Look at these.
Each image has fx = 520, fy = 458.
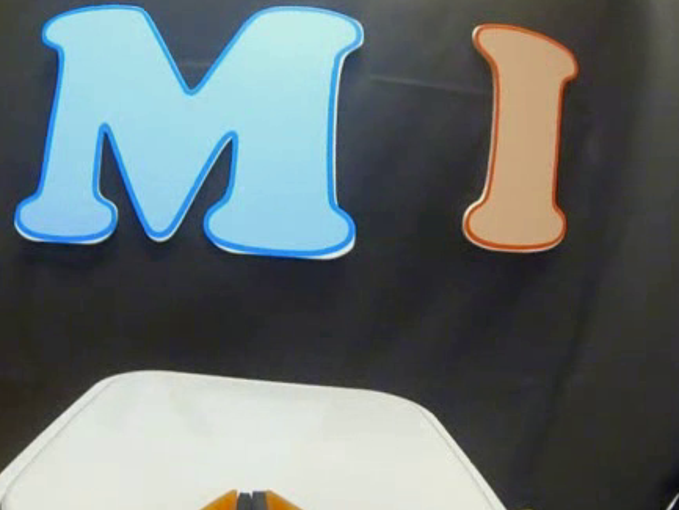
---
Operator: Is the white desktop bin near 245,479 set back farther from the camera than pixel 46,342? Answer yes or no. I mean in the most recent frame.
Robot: No
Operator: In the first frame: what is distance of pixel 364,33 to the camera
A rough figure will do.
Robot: 19 inches
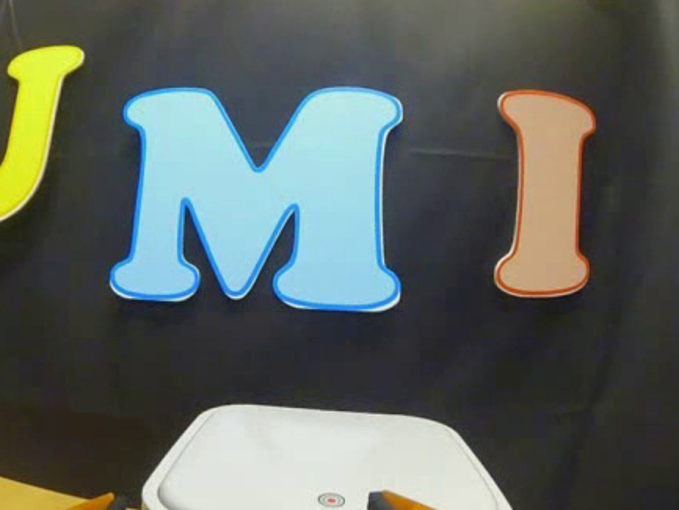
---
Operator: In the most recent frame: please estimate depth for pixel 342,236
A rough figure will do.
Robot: 22 inches
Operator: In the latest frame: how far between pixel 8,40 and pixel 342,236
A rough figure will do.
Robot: 22 inches
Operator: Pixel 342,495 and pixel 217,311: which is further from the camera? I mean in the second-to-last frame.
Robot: Pixel 217,311
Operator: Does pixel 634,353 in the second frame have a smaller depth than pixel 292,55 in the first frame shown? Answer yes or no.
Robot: No
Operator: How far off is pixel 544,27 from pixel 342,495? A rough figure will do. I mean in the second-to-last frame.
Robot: 24 inches
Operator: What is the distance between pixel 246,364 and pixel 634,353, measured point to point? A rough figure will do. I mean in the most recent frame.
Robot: 21 inches
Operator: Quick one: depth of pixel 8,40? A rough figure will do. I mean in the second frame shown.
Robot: 21 inches
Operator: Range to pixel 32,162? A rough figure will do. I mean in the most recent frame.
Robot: 21 inches
